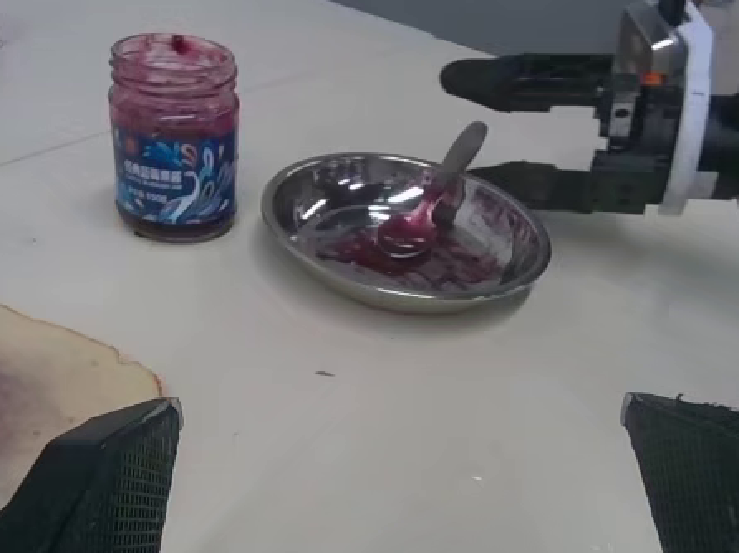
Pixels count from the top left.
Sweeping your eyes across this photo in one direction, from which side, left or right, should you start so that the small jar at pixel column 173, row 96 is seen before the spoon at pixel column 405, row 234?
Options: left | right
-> left
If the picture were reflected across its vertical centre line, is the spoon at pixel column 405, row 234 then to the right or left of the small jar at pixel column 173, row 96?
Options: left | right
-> left
